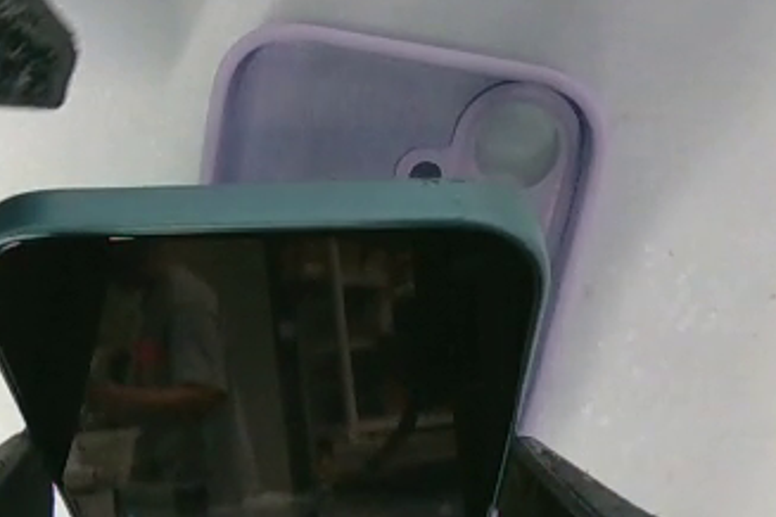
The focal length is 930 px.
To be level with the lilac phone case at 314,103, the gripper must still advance 7.7 cm.
